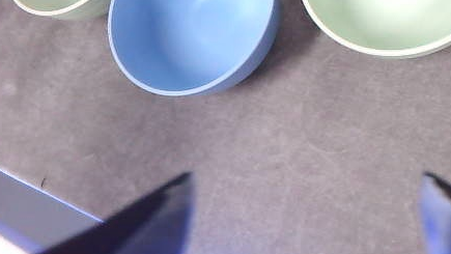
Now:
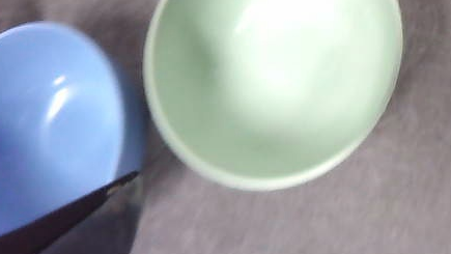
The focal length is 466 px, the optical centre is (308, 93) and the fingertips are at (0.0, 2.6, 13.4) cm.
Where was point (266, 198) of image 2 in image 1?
[366, 87]
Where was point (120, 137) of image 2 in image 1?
[268, 18]
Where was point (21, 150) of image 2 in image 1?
[173, 24]
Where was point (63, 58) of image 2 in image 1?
out of view
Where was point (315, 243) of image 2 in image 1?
[403, 125]
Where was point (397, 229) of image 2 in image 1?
out of view
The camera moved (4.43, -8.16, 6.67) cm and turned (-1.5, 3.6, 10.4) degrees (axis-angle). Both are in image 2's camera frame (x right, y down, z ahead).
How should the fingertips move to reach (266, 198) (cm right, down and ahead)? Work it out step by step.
Same point in image 1: (366, 87)
Lens distortion: small
With the camera's turn undone = (366, 87) rotated by (1.5, -3.6, -10.4) degrees = (334, 67)
Shift in y = 67 - 198 = -131 px
Pixels from centre = 67 - 93 = -26 px
Depth = (focal length * move down - pixels from centre * move ahead) / shift = (466 * (-8.16) - (-26) * 6.67) / (-131) = (-3802.56 - (-173.42)) / (-131) = -3629.14 / (-131) = 27.7 cm
Right of the camera = (x - centre x) * depth / focal length = (266 - 308) * 27.7 / 466 = -2.5 cm
Down from the camera = (y - centre y) * depth / focal length = (198 - 93) * 27.7 / 466 = 6.2 cm
From the fingertips = (right, down, depth) - fingertips = (-2.5, 6.2, 27.7) - (0.0, 2.6, 13.4) = (-2.5, 3.6, 14.3) cm
Is that point where the fingertips would close? no
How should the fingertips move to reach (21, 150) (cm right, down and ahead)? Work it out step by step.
Same point in image 1: (173, 24)
Lens distortion: small
With the camera's turn undone = (173, 24) rotated by (1.5, -3.6, -10.4) degrees = (129, 39)
Shift in y = 39 - 150 = -111 px
Pixels from centre = 39 - 93 = -54 px
Depth = (focal length * move down - pixels from centre * move ahead) / shift = (466 * (-8.16) - (-54) * 6.67) / (-111) = (-3802.56 - (-360.18)) / (-111) = -3442.38 / (-111) = 31.0 cm
Right of the camera = (x - centre x) * depth / focal length = (21 - 308) * 31.0 / 466 = -19.1 cm
Down from the camera = (y - centre y) * depth / focal length = (150 - 93) * 31.0 / 466 = 3.8 cm
From the fingertips = (right, down, depth) - fingertips = (-19.1, 3.8, 31.0) - (0.0, 2.6, 13.4) = (-19.1, 1.2, 17.6) cm
Is that point where the fingertips would close? no
